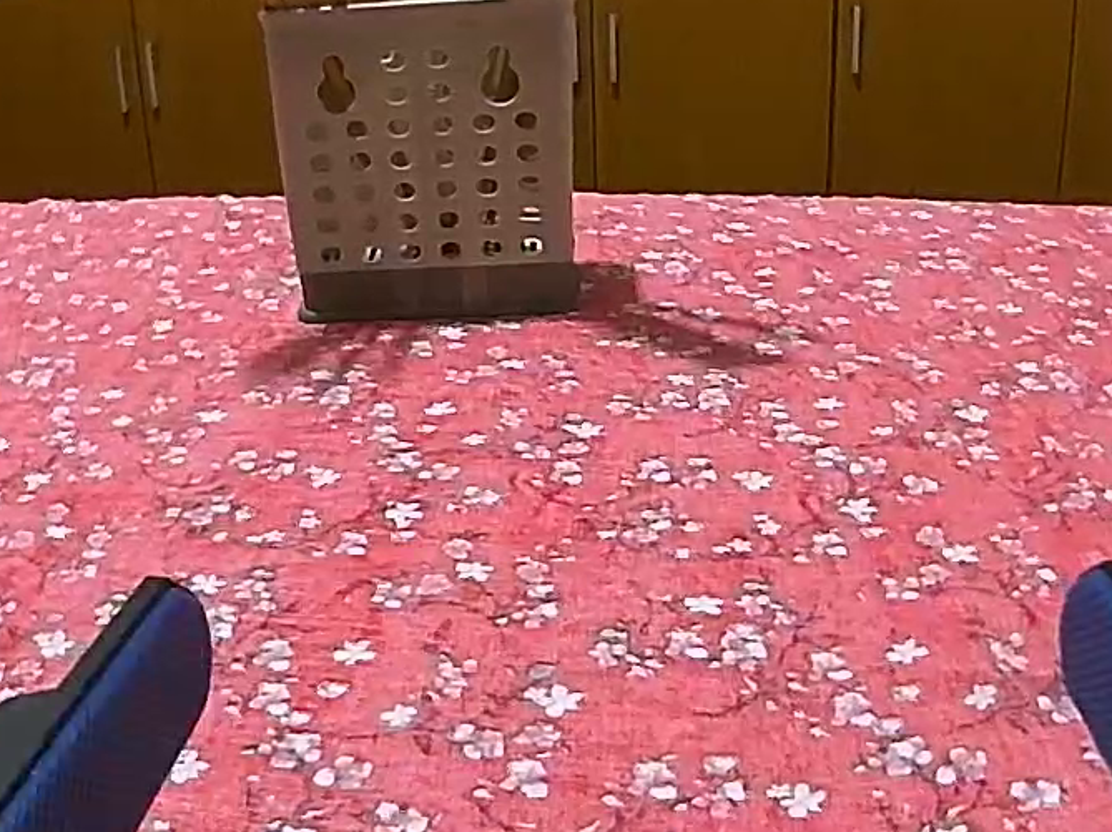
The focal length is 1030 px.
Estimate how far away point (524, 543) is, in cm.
31.0
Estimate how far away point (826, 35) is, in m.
1.58
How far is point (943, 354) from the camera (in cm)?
42.4
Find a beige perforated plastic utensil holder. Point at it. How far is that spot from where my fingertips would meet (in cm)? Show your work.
Where the fingertips would meet: at (647, 567), depth: about 12.9 cm
Beige perforated plastic utensil holder: at (423, 108), depth: about 42.4 cm
Forward = object depth - fingertip depth = 42.4 - 12.9 = 29.5 cm
Right of the fingertips: about -9.3 cm
Down from the fingertips: about -11.1 cm
Distance = sqrt(forward^2 + right^2 + down^2) = sqrt(29.5^2 + (-9.3)^2 + (-11.1)^2) = 32.9 cm
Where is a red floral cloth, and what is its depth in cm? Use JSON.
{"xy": [644, 814], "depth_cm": 21.6}
